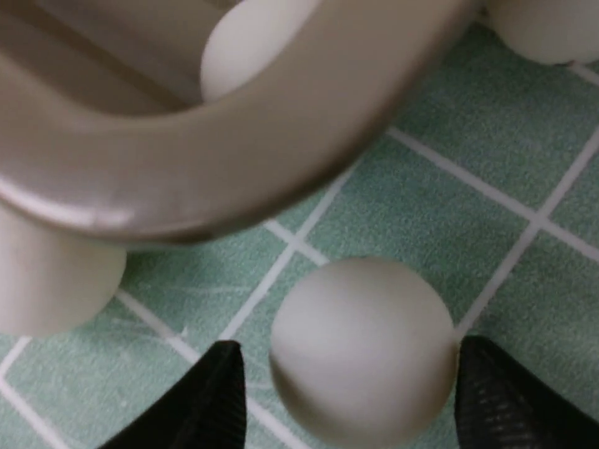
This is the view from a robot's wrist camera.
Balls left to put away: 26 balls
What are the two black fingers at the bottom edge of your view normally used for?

Gripping and holding objects

Identify whichever of the ball at (361, 349) and pixel (231, 138) lies farther from the camera.

the ball at (361, 349)

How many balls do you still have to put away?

I still have 26 balls to put away.

Who is nearer to the camera, pixel (566, 191) or pixel (98, 195)?

pixel (98, 195)

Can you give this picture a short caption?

Pale round objects on a green checked surface

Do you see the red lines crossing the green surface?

The lines crossing the green surface are white, not red.

